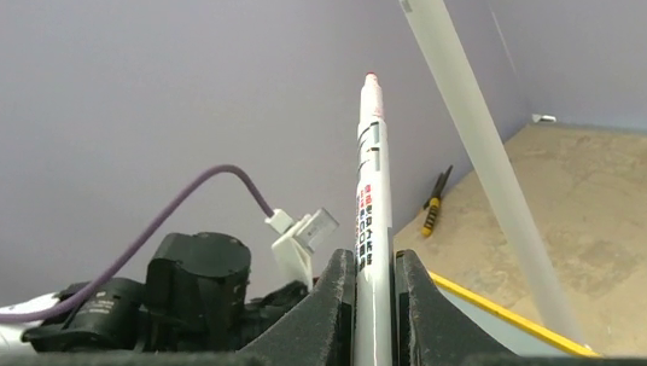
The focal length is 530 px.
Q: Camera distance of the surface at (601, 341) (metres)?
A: The surface at (601, 341) sits 0.489 metres from the camera.
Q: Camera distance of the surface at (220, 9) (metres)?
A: The surface at (220, 9) sits 0.747 metres from the camera.
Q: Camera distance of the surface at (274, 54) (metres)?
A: The surface at (274, 54) sits 0.784 metres from the camera.
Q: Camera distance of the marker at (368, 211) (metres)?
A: The marker at (368, 211) sits 0.148 metres from the camera.
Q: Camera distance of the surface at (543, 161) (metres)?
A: The surface at (543, 161) sits 0.815 metres from the camera.
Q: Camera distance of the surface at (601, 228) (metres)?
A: The surface at (601, 228) sits 0.617 metres from the camera.
